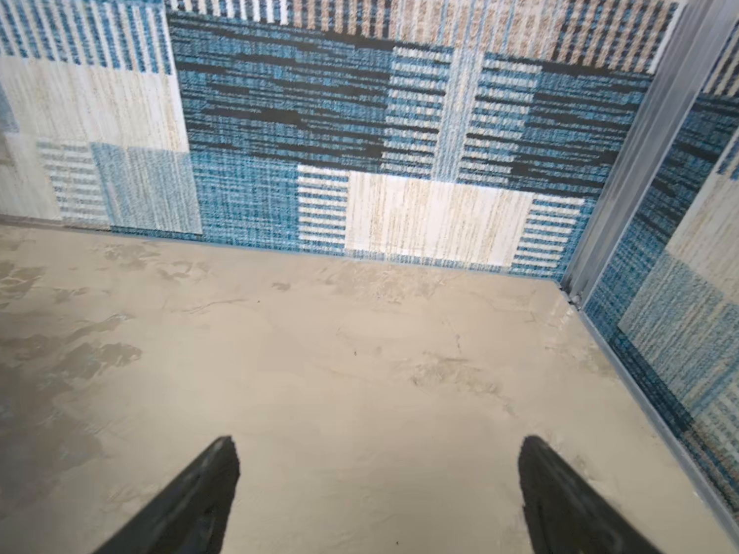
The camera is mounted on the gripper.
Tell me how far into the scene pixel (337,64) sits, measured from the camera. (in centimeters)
38.5 centimeters.
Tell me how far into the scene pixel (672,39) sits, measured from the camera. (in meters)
0.346 meters.
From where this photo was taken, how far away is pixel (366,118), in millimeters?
413 millimeters.
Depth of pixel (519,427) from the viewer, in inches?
11.2 inches.
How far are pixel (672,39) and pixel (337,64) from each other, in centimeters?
36.7 centimeters.
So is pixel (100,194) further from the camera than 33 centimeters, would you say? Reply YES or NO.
YES.
